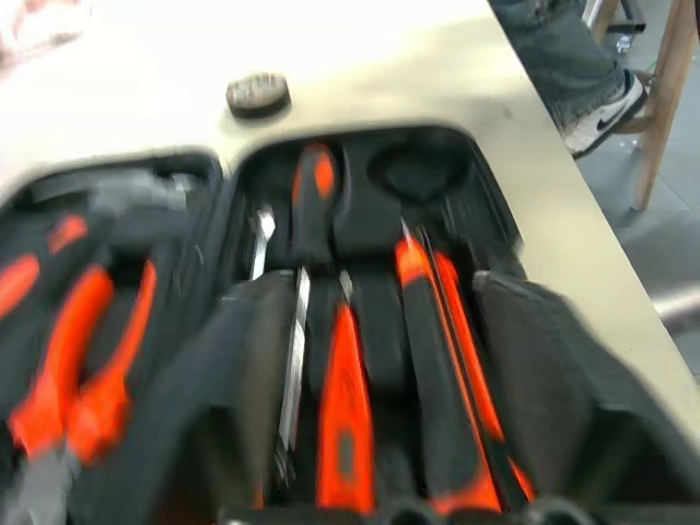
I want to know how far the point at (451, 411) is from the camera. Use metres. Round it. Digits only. 0.14
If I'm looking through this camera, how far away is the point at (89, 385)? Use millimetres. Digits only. 178
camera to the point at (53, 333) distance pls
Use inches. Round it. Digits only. 8
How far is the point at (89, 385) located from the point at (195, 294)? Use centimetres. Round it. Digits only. 6
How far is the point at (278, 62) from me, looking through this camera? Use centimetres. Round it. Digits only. 39
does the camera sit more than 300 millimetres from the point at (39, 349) No
